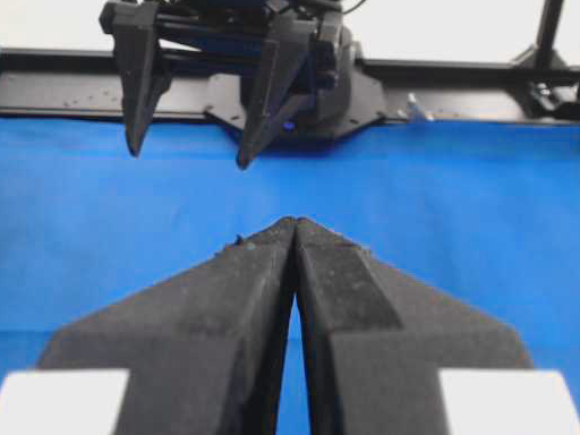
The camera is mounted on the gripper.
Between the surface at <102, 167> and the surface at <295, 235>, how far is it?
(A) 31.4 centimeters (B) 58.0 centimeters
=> (B)
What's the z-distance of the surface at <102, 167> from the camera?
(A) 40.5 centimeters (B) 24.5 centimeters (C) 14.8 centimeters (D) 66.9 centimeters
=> (D)
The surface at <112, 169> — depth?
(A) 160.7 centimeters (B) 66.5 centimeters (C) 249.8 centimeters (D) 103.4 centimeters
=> (B)
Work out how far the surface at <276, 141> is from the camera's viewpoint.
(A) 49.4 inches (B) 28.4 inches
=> (B)
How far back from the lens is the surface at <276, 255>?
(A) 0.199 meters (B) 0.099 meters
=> (B)
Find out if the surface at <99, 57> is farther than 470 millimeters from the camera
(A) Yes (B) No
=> (A)
